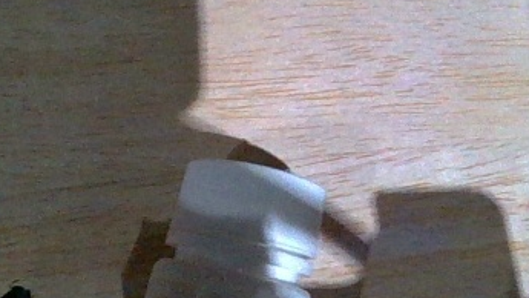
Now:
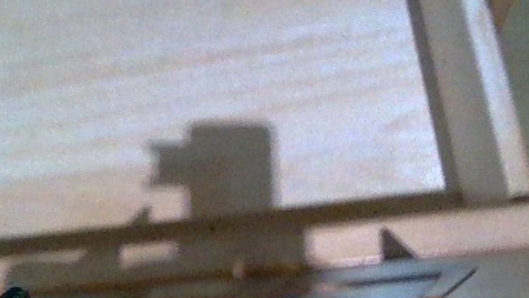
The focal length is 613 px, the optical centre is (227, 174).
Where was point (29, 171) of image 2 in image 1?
out of view
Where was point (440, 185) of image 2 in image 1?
out of view
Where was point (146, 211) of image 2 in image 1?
out of view
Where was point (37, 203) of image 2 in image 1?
out of view
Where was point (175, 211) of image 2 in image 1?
out of view
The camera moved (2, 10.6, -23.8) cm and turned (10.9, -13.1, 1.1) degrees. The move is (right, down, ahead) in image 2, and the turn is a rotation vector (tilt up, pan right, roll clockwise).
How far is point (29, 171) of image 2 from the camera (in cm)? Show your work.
Match in image 1: out of view, so can't triangulate
Depth by eye ~ 35.1 cm
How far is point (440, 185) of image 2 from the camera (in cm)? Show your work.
Match in image 1: out of view, so can't triangulate
Depth by eye ~ 31.2 cm
